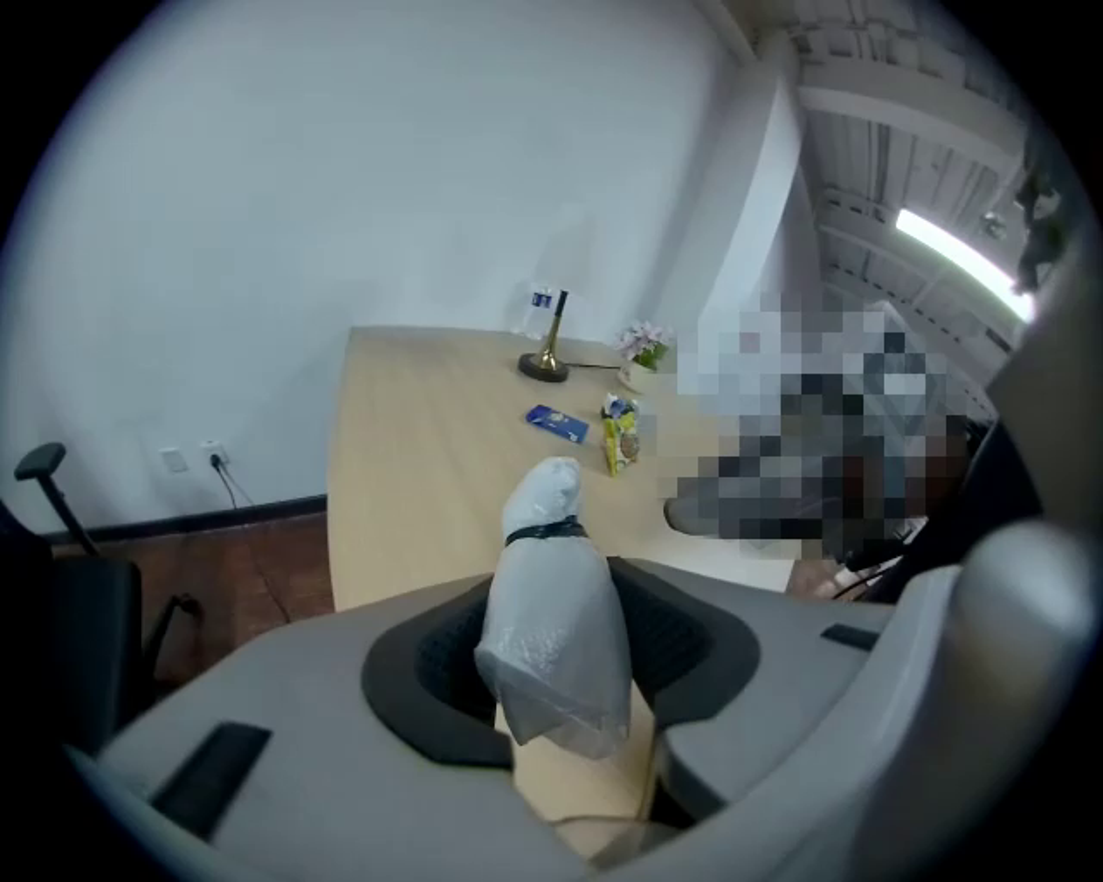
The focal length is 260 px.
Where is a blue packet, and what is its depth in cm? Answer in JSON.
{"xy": [542, 414], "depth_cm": 43.8}
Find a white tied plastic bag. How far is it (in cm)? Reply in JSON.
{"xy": [569, 626], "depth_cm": 7.6}
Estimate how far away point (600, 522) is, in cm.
29.1
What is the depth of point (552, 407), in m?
0.497
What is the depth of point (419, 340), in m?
0.608
